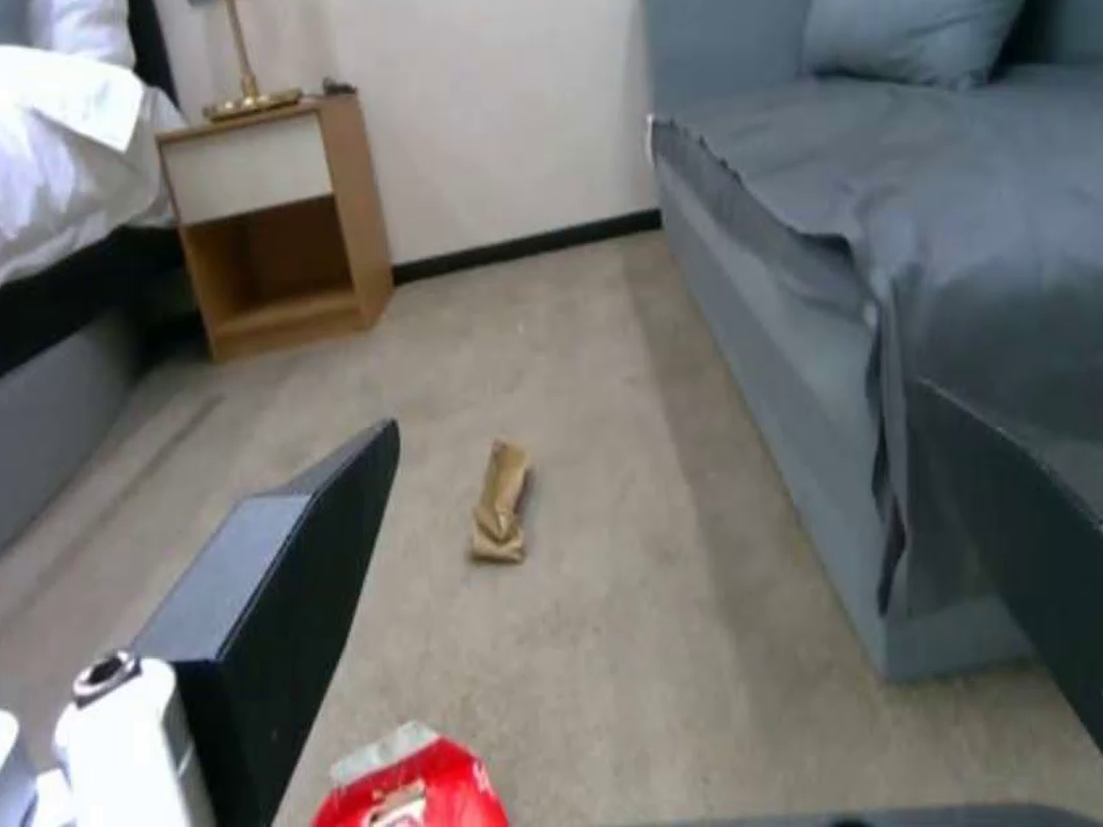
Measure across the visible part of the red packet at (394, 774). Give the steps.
Actual size ≈ 12.3 cm
Opposite edges: (331, 774), (487, 774)
Apparent size = 487 - 331 = 156 px
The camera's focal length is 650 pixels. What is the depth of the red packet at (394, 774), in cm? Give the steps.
Distance from the camera = focal length * actual size / apparent size = 650 * 12.3 / 156 = 51.3 cm
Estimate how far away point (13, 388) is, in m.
1.115
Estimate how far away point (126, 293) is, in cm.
141.9
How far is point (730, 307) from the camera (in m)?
0.899
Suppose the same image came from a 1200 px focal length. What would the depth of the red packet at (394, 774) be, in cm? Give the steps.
Distance from the camera = focal length * actual size / apparent size = 1200 * 12.3 / 156 = 94.6 cm
